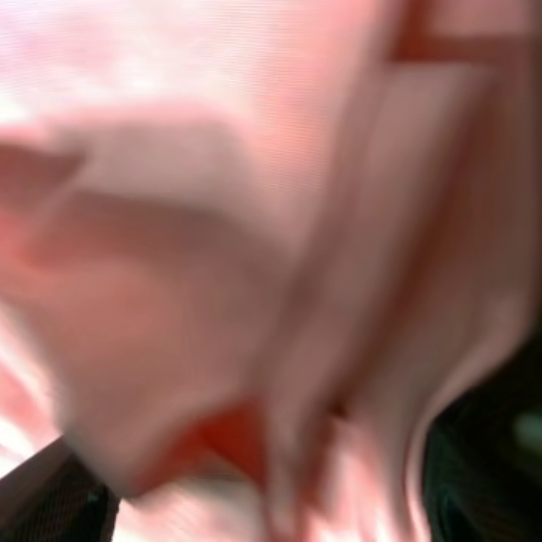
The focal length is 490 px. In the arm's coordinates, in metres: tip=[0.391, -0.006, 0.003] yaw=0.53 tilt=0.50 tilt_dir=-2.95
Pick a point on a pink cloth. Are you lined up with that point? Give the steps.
Pink cloth: pixel (173, 243)
Where the gripper would land: (282, 437)
Offset right in the image ≈ -0.026 m
Offset up in the image ≈ 0.037 m
Image right, in the arm's axes = (cos(yaw), sin(yaw)) = (cos(0.53), sin(0.53)) = (0.863, 0.506)
Image up, in the arm's axes = (-sin(yaw), cos(yaw)) = (-0.506, 0.863)
Move = offset right × image right + offset up × image up = -0.026 × (0.863, 0.506) + 0.037 × (-0.506, 0.863) = (-0.041, 0.019) m
Target = tip + move = (0.391, -0.006) + (-0.041, 0.019) = (0.350, 0.013) m
Distance to move = √((-0.041)² + 0.019²) = 0.045 m
Lined up (within 0.02 m)? 0.045 ≥ 0.02, so no
